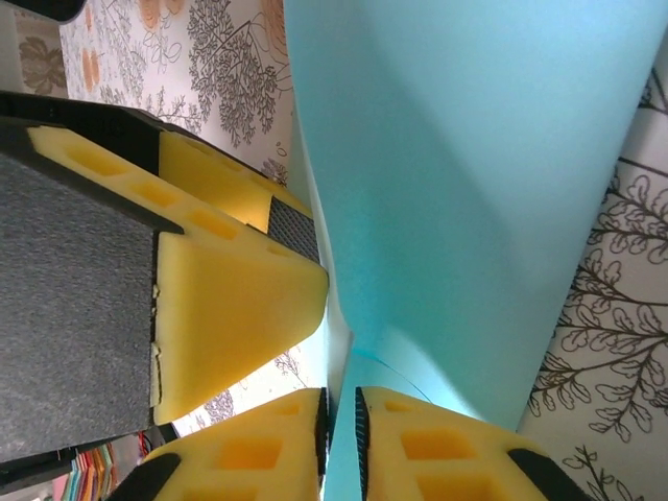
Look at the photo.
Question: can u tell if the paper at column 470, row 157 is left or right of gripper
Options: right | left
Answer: right

